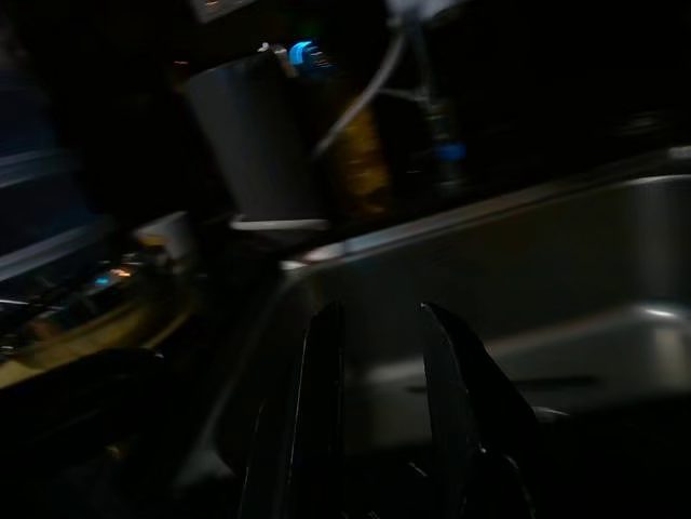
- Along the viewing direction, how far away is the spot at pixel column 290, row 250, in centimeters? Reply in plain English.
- Measured from the camera, the spot at pixel column 290, row 250 is 62.3 cm away.
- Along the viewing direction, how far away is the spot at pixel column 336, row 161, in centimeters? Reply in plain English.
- Measured from the camera, the spot at pixel column 336, row 161 is 64.8 cm away.
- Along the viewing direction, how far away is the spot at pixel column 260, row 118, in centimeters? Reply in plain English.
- Measured from the camera, the spot at pixel column 260, row 118 is 56.3 cm away.
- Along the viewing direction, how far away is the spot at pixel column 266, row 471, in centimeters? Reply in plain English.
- Measured from the camera, the spot at pixel column 266, row 471 is 6.3 cm away.
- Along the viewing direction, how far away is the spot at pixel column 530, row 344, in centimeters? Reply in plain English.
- Measured from the camera, the spot at pixel column 530, row 344 is 57.4 cm away.
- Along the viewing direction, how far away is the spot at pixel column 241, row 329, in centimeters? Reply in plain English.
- Measured from the camera, the spot at pixel column 241, row 329 is 44.4 cm away.
